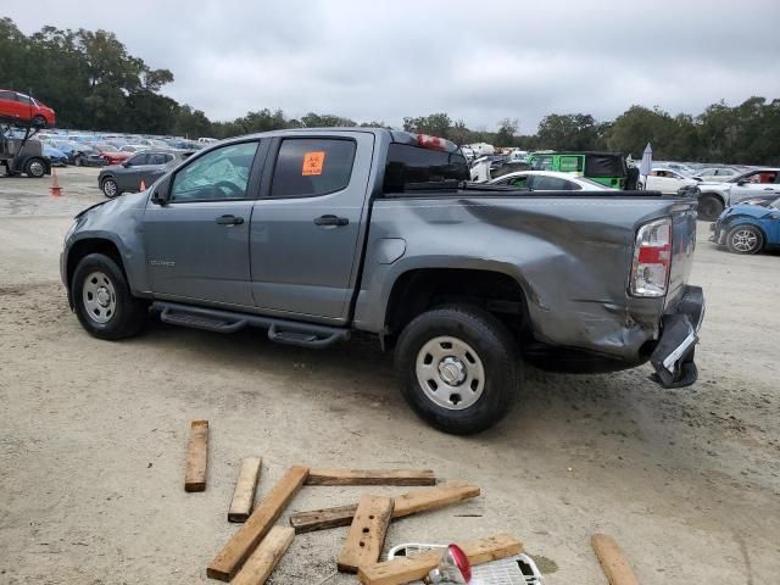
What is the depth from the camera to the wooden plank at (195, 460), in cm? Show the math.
Edge pixels: (199, 419), (194, 492)
Physical size across the view ≈ 39.7 cm
Size in pixels = √((199 − 194)² + (492 − 419)²) = 73 px
Focal length ≈ 620 px
Depth = focal length × physical size ÷ size in pixels = 620 × 39.7 ÷ 73 = 337.2 cm
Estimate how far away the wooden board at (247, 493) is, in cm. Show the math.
Edge pixels: (253, 456), (237, 523)
Physical size across the view ≈ 34.3 cm
Size in pixels = √((253 − 237)² + (523 − 456)²) = 69 px
Depth = focal length × physical size ÷ size in pixels = 620 × 34.3 ÷ 69 = 308.2 cm
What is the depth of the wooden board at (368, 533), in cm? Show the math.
Edge pixels: (382, 496), (353, 573)
Physical size across the view ≈ 36.9 cm
Size in pixels = √((382 − 353)² + (573 − 496)²) = 82 px
Depth = focal length × physical size ÷ size in pixels = 620 × 36.9 ÷ 82 = 279.0 cm
